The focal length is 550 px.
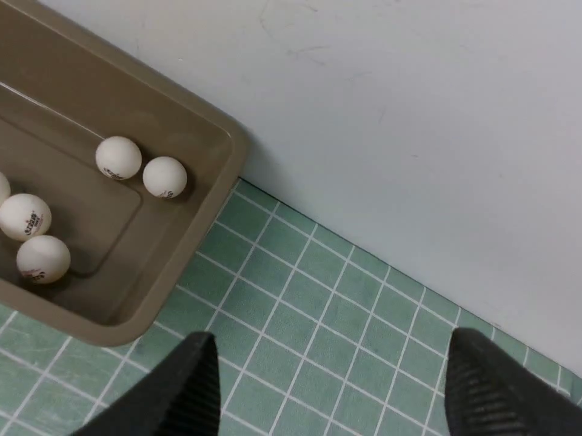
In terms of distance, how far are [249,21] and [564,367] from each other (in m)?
0.527

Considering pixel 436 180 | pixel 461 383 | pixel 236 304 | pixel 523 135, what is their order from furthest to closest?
pixel 236 304
pixel 436 180
pixel 523 135
pixel 461 383

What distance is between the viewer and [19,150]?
51.4 centimetres

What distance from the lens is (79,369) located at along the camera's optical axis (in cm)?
46.2

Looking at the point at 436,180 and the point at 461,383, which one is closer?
the point at 461,383

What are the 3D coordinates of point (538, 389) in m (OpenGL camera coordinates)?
(0.040, -0.028, -0.087)

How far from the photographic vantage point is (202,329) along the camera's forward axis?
51.1cm

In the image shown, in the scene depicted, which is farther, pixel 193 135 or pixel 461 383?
pixel 193 135

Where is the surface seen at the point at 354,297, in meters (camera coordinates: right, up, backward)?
(0.067, -0.085, -0.578)

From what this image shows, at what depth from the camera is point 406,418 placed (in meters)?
0.543

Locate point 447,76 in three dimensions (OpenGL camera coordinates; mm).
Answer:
(106, 96, -370)

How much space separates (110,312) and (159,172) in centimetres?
13.3

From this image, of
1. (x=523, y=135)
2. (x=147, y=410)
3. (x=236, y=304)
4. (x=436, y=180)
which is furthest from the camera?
(x=236, y=304)

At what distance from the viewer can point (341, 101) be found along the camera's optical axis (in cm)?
43.5

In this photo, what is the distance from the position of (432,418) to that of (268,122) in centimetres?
33.9

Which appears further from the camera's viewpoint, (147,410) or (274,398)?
(274,398)

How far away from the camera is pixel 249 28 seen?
41.4 cm

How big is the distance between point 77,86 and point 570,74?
40.3 cm

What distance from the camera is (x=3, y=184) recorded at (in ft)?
1.529

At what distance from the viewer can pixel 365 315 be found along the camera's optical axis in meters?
0.574

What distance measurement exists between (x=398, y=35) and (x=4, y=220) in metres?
0.337

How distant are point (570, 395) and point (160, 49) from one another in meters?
0.577

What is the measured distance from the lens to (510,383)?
0.088m
